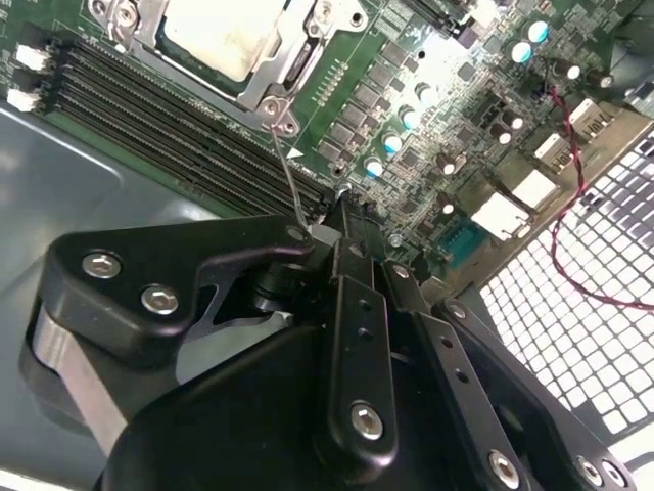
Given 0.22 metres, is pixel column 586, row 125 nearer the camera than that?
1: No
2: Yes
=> 2
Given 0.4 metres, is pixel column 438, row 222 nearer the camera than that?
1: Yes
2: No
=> 1
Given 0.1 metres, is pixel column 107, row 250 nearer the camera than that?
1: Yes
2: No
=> 1
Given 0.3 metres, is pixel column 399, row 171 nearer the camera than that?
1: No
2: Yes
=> 2
